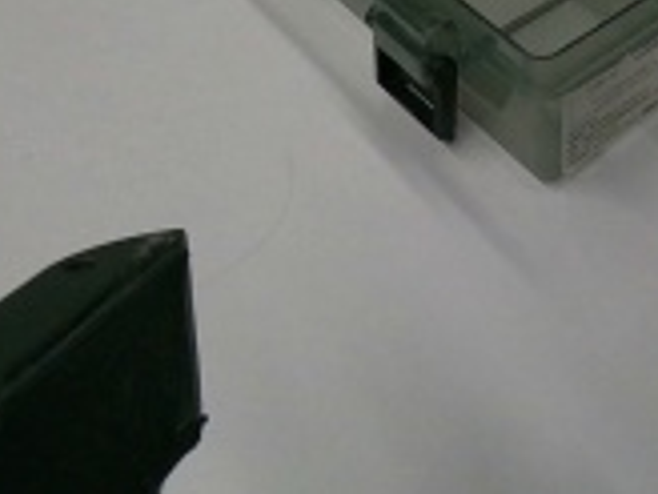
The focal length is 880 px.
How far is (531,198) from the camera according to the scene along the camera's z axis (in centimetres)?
19.5

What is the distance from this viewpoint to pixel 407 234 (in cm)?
19.7

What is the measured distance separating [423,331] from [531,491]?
4.0 centimetres

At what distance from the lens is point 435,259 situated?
7.56 inches

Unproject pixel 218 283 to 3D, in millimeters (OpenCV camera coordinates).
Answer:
(-23, 8, 202)

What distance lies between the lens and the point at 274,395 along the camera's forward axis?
18.3 centimetres

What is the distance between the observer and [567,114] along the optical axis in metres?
0.172

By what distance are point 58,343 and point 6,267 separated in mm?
153

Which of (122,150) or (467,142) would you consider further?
(122,150)

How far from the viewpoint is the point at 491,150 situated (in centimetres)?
20.5

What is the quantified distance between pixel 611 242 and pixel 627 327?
0.069 ft

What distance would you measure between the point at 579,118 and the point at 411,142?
4.8cm

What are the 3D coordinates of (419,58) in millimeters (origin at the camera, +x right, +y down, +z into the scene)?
(20, -41, 188)

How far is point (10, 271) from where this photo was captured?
0.714 ft

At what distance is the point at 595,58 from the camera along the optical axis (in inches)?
6.55

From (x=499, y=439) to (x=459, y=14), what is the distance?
0.281 ft

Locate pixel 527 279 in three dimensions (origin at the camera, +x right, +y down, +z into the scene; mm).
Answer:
(42, 7, 183)

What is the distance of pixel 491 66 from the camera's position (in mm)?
176

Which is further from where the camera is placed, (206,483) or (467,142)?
(467,142)

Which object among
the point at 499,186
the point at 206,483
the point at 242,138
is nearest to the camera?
the point at 206,483

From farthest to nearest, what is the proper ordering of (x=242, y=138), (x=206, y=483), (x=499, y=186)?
(x=242, y=138), (x=499, y=186), (x=206, y=483)

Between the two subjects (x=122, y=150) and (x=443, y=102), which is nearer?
(x=443, y=102)

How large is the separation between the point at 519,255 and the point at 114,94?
0.119 m
